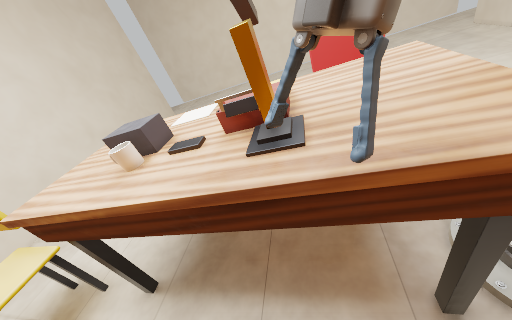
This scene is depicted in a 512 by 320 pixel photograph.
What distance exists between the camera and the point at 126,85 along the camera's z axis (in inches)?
139.46

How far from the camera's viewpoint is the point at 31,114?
230.0 cm

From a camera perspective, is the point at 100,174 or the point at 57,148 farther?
the point at 57,148

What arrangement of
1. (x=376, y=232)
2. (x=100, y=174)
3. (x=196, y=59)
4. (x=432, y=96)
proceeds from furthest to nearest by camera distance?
1. (x=196, y=59)
2. (x=376, y=232)
3. (x=100, y=174)
4. (x=432, y=96)

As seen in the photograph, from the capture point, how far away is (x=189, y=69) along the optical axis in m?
4.906

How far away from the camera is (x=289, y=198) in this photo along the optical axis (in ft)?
1.378

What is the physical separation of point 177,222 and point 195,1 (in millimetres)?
4986

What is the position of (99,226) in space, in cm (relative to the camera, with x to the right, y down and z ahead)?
(-51.5, 21.9, 65.0)

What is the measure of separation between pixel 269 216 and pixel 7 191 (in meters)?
3.024

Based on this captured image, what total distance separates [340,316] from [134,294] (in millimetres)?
1175

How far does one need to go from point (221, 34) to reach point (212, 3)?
548mm

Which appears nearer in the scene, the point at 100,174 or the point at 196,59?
the point at 100,174

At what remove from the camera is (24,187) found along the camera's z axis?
7.043 feet

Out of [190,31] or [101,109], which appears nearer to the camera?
[101,109]

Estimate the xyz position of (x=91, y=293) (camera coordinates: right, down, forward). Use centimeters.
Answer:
(-110.5, 89.7, 132.8)

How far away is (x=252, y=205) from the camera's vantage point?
0.454m

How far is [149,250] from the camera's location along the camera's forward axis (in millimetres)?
1460

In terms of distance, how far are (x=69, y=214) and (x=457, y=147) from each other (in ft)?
3.160

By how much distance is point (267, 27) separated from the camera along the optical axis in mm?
4111

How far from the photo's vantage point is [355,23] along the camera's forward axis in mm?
186

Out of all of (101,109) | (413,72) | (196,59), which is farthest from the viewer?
(196,59)

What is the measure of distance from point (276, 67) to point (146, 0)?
3.067 meters

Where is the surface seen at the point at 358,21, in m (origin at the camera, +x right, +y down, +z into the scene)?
(0.095, -0.128, 0.183)
